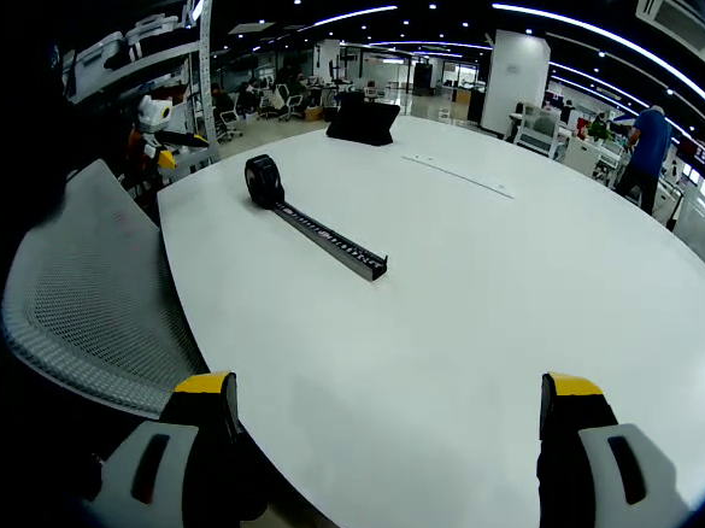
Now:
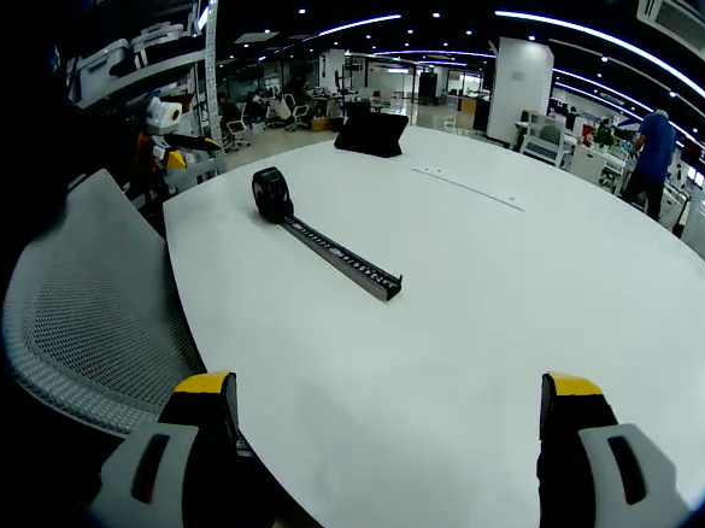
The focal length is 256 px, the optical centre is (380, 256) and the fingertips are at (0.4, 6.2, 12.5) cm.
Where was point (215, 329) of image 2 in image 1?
[211, 320]
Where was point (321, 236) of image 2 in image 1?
[310, 220]
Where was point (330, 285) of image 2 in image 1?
[321, 270]
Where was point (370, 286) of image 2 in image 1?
[357, 267]
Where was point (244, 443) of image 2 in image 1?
[243, 430]
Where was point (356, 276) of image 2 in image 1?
[344, 258]
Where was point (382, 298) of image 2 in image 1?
[368, 278]
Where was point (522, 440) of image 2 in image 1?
[520, 439]
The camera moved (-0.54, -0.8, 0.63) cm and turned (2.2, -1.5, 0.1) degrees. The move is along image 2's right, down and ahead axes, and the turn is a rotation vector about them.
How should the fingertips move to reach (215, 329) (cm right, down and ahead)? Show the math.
In image 1: (211, 320)
Lens distortion: too large to triangulate
Depth by eye ≈ 24.2 cm
Right of the camera ≈ -19.1 cm
Down from the camera ≈ 8.4 cm
From the fingertips = (right, down, depth) − fingertips = (-19.1, 8.4, 24.2) − (0.4, 6.2, 12.5) = (-19.5, 2.2, 11.7) cm
Between the fingers? no
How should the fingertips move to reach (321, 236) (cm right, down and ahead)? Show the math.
In image 1: (310, 220)
Lens distortion: small
Corrected for the turn = (310, 220) rotated by (-2.2, 1.5, -0.1) degrees = (317, 230)
Disparity in y = 230 − 236 = -6 px, too small to triangulate
Depth by eye ≈ 36.0 cm
Right of the camera ≈ -8.5 cm
Down from the camera ≈ -2.9 cm
From the fingertips = (right, down, depth) − fingertips = (-8.5, -2.9, 36.0) − (0.4, 6.2, 12.5) = (-8.9, -9.1, 23.5) cm
Between the fingers? no
